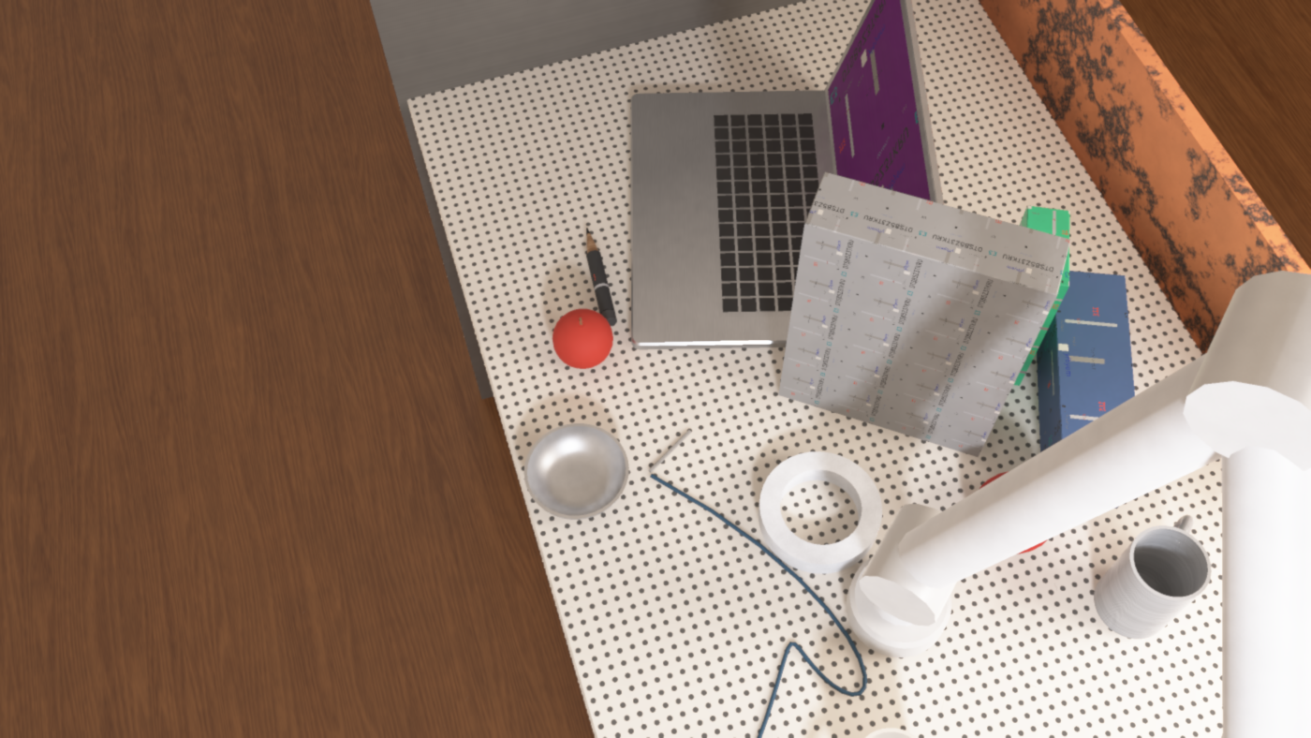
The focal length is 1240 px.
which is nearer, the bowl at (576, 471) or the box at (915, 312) box
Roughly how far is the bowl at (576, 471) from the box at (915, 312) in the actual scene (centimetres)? 36.4
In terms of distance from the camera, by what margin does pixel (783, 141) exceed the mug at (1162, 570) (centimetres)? 27.1
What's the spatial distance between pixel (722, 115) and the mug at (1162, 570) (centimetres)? 66.8
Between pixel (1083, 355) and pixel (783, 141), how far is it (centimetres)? 41.3
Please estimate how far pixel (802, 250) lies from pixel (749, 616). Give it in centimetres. 34.1
